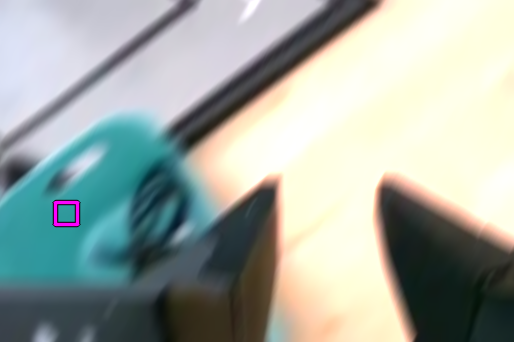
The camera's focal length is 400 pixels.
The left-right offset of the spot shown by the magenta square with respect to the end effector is 0.177 m to the left.
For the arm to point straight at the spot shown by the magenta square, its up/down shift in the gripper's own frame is 0.102 m down.
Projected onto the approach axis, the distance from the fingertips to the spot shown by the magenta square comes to 0.159 m.
